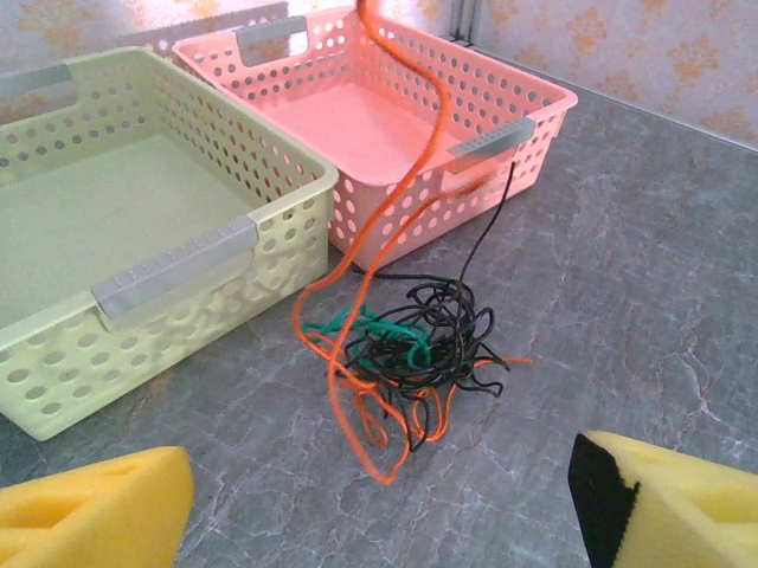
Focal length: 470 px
Sideways and up-down adjustment to point the claw at the pink perforated plastic basket at (498, 130), in inches?

About 3.1 in right and 1.2 in up.

Q: how far are the fingertips from the pale yellow-green perforated plastic basket at (178, 255), in inches?

Roughly 6.4 in.

Would moving the gripper 7 in in its pointing direction leave it still before the pink perforated plastic basket at (498, 130)? Yes or no?

yes

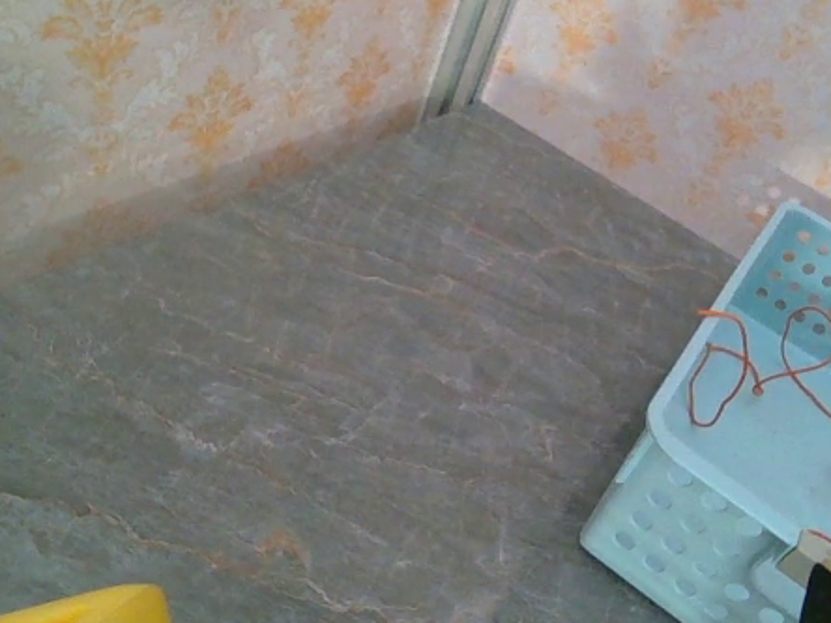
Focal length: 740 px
Q: how far are the fingertips from the light blue perforated plastic basket at (691, 537), in inches?

Roughly 8.1 in.

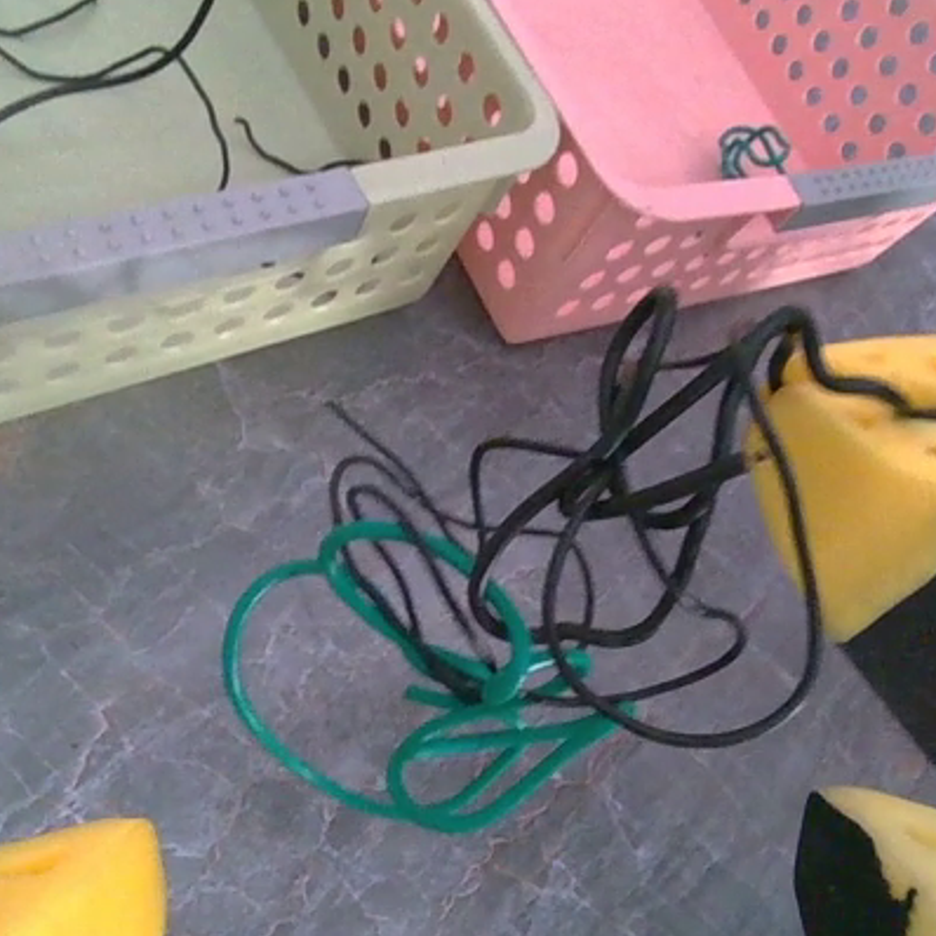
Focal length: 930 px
Q: how far are the fingertips from the pink basket at (596, 236), in inches?

Roughly 7.5 in.

